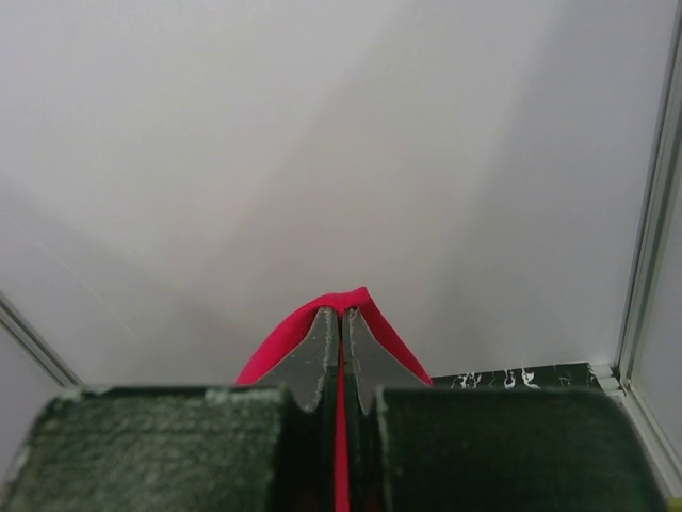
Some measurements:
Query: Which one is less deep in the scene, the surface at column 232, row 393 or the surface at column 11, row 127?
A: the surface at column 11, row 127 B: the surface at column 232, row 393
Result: B
